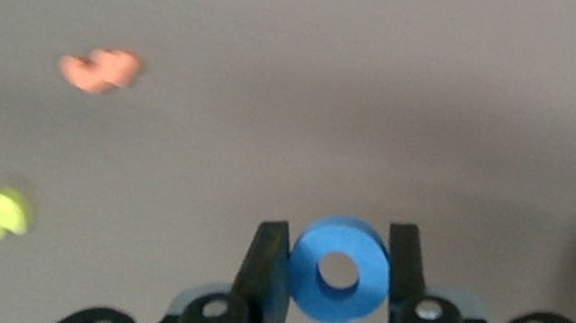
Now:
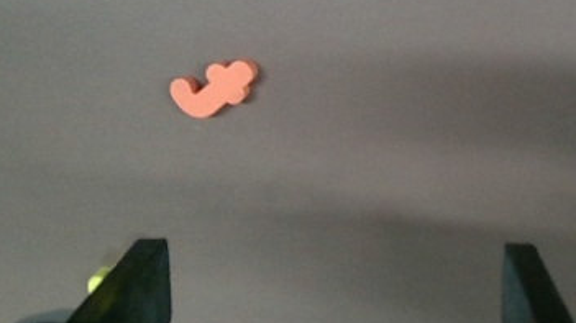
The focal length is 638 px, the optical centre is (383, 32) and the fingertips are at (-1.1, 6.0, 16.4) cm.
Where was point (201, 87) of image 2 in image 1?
[87, 64]
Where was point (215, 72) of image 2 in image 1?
[100, 56]
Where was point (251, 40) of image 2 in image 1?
[138, 37]
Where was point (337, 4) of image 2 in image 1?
[209, 21]
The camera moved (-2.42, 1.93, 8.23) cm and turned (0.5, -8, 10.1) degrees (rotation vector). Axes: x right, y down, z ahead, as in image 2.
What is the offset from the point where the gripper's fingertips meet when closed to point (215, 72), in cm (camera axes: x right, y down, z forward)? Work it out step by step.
Same point in image 1: (100, 56)
Lens distortion: small
Corrected for the turn = (100, 56) rotated by (-0.5, 8, -10.1) degrees = (209, 100)
Disparity in y = 100 - 72 = 28 px
Pixels from centre = 100 - 32 = 68 px
Depth = (focal length * move down - pixels from centre * move ahead) / disparity = (638 * 1.93 - 68 * 8.23) / 28 = (1231.34 - 559.64) / 28 = 671.7 / 28 = 24.0 cm
Right of the camera = (x - centre x) * depth / focal length = (215 - 383) * 24.0 / 638 = -6.3 cm
Down from the camera = (y - centre y) * depth / focal length = (72 - 32) * 24.0 / 638 = 1.5 cm
Offset = (right, down, depth) - fingertips = (-6.3, 1.5, 24.0) - (-1.1, 6.0, 16.4) = (-5.2, -4.5, 7.6) cm
Between the fingers? no
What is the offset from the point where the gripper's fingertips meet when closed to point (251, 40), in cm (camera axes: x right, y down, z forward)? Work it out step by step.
Same point in image 1: (138, 37)
Lens distortion: small
Corrected for the turn = (138, 37) rotated by (-0.5, 8, -10.1) degrees = (240, 76)
Disparity in y = 76 - 40 = 36 px
Pixels from centre = 76 - 32 = 44 px
Depth = (focal length * move down - pixels from centre * move ahead) / disparity = (638 * 1.93 - 44 * 8.23) / 36 = (1231.34 - 362.12) / 36 = 869.22 / 36 = 24.1 cm
Right of the camera = (x - centre x) * depth / focal length = (251 - 383) * 24.1 / 638 = -5.0 cm
Down from the camera = (y - centre y) * depth / focal length = (40 - 32) * 24.1 / 638 = 0.3 cm
Offset = (right, down, depth) - fingertips = (-5.0, 0.3, 24.1) - (-1.1, 6.0, 16.4) = (-3.9, -5.7, 7.7) cm
Between the fingers? no
